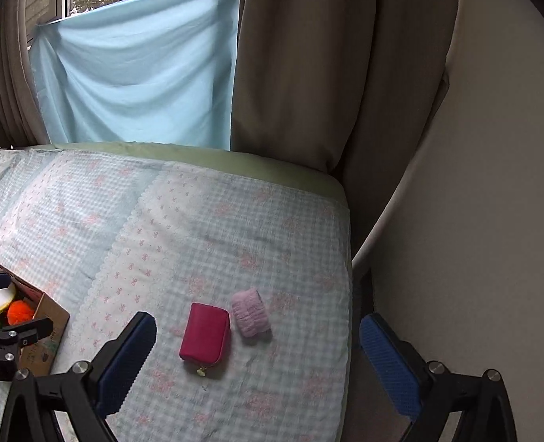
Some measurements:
3D distance between the magenta zip pouch at (205, 337) and the pale blue sheet at (137, 67): 41 in
depth at the pale blue sheet at (137, 67): 30 in
the magenta zip pouch at (205, 337) camera depth: 13 in
greater camera distance (the surface at (363, 69), the surface at (234, 318)): The surface at (363, 69)
greater camera distance (the pink knitted roll at (251, 313), the surface at (116, 140)): The surface at (116, 140)
the surface at (413, 354) camera range: 3 in
the surface at (128, 219) camera distance: 21 in
the surface at (74, 178) farther than the surface at (65, 348) by: 13 in
